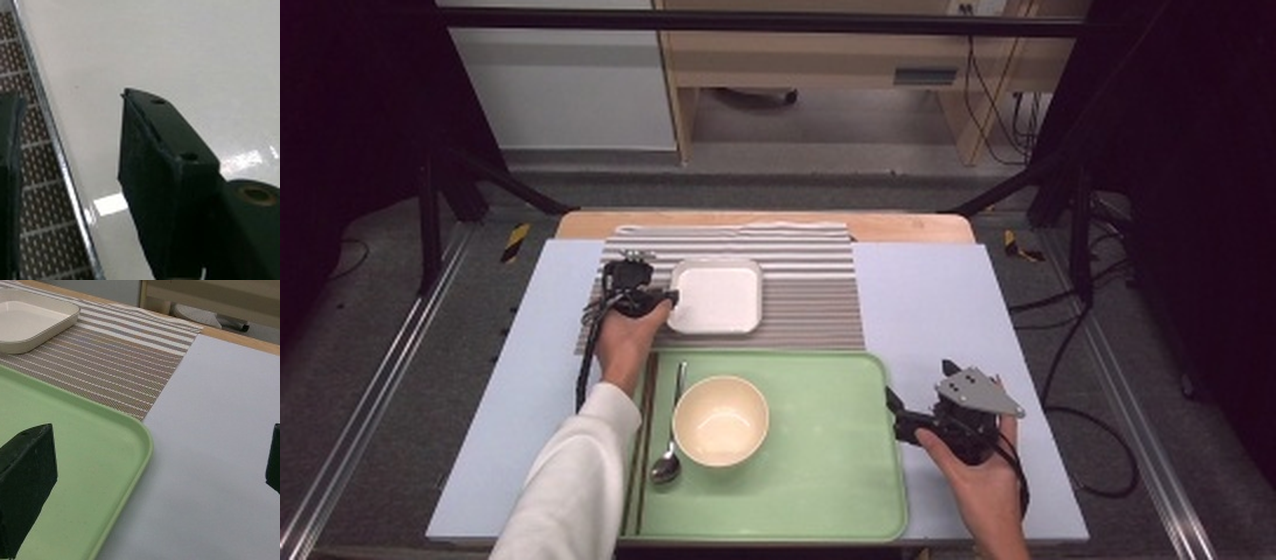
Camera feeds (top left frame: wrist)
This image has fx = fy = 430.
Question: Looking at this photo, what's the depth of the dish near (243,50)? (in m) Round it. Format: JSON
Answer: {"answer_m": 0.17}

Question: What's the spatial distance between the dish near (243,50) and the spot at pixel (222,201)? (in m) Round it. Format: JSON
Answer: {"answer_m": 0.11}

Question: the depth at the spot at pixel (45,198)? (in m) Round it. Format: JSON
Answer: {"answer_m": 0.12}

